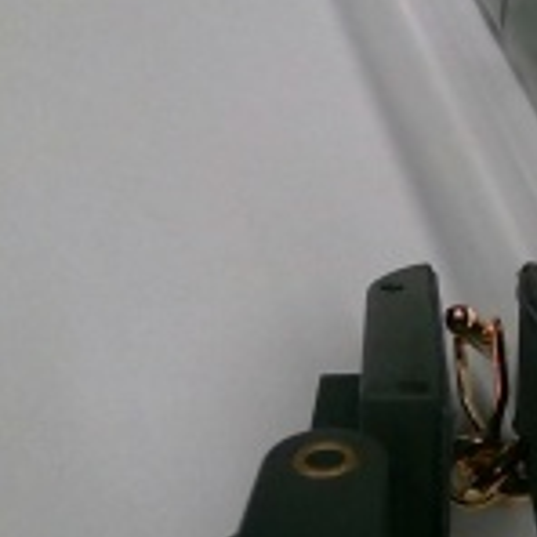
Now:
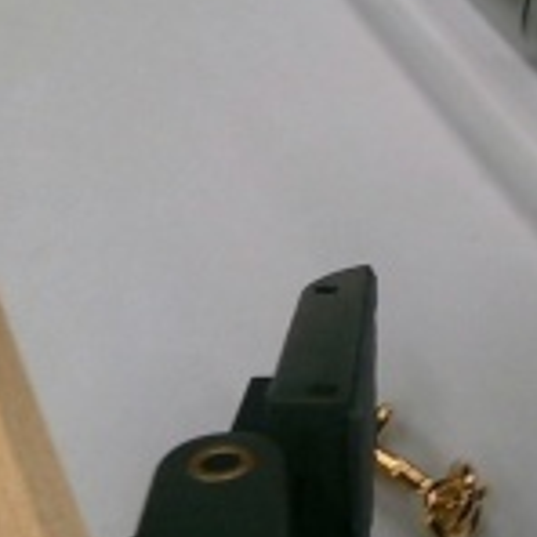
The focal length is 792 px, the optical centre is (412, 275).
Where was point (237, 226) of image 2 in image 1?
out of view
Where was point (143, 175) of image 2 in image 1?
[50, 450]
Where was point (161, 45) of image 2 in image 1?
[132, 217]
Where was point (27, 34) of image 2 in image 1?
out of view
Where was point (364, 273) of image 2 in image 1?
on the gripper
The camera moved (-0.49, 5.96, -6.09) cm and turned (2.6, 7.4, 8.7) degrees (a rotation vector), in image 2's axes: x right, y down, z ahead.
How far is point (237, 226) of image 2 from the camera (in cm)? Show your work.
Match in image 1: out of view, so can't triangulate
Depth by eye: about 15.9 cm
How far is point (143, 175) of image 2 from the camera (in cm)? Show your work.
Match in image 1: (50, 450)
Lens distortion: small
Without the rotation = (50, 450) rotated by (-2.6, -7.4, -8.7) degrees = (-51, 567)
Shift in y = 567 - 175 = 392 px
Pixels from centre = 567 - 275 = 292 px
Depth = (focal length * move down - pixels from centre * move ahead) / shift = (792 * 5.96 - 292 * (-6.09)) / 392 = (4720.32 - (-1778.28)) / 392 = 6498.6 / 392 = 16.6 cm
